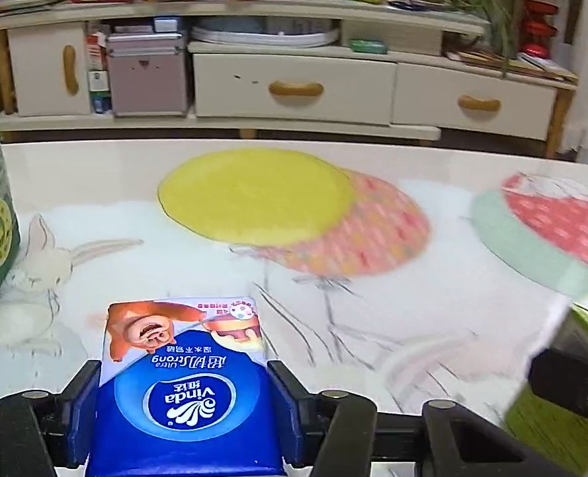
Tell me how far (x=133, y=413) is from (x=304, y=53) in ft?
4.057

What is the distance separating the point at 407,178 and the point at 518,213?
0.092 metres

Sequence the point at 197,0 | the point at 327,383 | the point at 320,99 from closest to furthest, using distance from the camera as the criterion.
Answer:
the point at 327,383 → the point at 197,0 → the point at 320,99

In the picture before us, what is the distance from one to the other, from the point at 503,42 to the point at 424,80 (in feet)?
0.911

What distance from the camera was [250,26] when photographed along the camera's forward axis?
1258 millimetres

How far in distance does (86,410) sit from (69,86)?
1344 mm

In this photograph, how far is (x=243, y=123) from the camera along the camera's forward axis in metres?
1.321

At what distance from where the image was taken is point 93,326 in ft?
0.736

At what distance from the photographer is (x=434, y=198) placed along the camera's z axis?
35.5cm

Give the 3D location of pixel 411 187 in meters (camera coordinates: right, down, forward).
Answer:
(0.090, -0.038, 0.366)

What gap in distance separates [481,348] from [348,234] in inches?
4.40

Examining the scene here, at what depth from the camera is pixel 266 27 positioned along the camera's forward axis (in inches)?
50.80

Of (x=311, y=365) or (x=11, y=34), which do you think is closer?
(x=311, y=365)

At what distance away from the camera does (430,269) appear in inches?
11.27

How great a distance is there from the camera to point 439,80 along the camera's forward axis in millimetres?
1289

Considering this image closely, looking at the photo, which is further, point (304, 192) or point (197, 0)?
point (197, 0)

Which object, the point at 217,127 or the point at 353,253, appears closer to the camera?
the point at 353,253

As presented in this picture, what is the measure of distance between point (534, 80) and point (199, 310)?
57.84 inches

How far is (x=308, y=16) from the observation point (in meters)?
1.183

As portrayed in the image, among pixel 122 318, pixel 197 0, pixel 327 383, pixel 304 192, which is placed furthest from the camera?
pixel 197 0

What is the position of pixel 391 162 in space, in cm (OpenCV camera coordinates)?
(8.1, -6.2, 39.5)

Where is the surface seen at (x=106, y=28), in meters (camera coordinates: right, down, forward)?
(-0.479, -0.576, 1.171)

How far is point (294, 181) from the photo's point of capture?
0.355 meters
